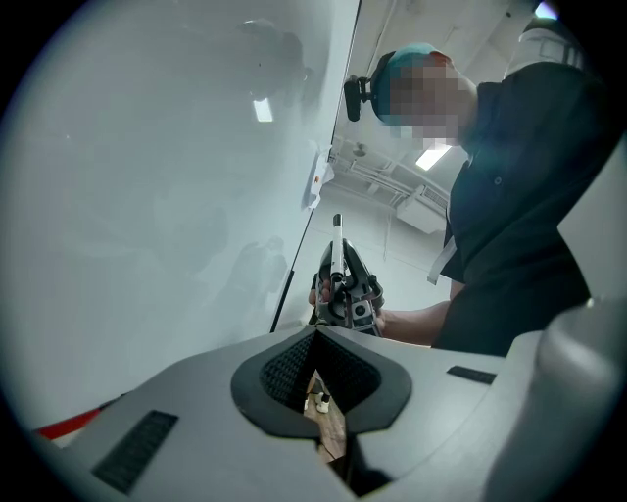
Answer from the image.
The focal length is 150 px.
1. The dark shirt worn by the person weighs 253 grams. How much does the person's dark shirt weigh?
253 grams
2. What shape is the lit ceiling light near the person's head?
A long rectangle
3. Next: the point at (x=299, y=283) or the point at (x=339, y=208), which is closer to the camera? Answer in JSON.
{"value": "point at (x=299, y=283)"}
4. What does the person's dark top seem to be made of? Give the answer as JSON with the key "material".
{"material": "fabric"}
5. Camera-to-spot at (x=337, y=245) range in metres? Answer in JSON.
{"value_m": 0.22}
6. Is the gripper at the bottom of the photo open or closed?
Open
